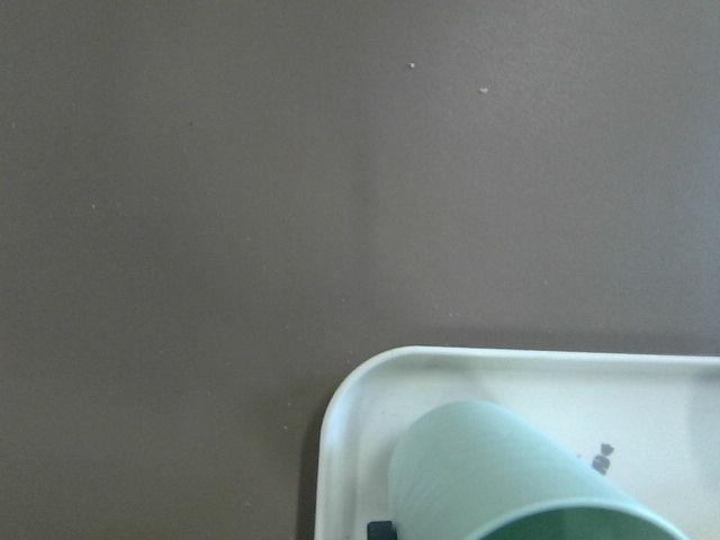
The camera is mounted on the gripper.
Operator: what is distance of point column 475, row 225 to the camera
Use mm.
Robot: 212 mm.
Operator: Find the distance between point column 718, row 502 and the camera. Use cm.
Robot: 21.3 cm.
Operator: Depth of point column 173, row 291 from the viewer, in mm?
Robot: 199 mm.
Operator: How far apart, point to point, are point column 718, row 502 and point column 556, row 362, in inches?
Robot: 3.6 in.
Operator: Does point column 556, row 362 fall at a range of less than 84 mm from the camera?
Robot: No.
